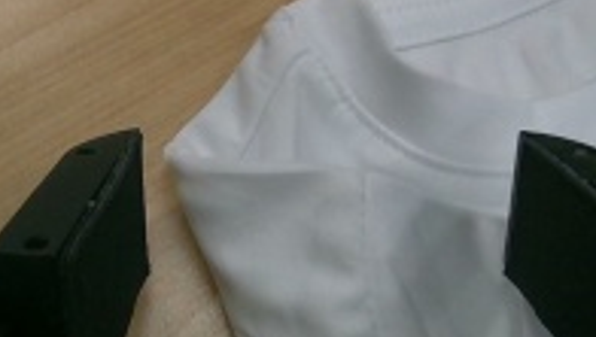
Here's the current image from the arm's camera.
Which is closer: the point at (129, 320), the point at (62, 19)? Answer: The point at (129, 320).
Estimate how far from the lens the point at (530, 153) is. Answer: ~9.0 cm.
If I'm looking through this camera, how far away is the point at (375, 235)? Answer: ~9.4 cm.
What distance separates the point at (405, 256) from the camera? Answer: ~9.4 cm.
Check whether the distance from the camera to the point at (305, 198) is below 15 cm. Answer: Yep.
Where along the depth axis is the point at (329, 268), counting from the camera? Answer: ~8.9 cm.
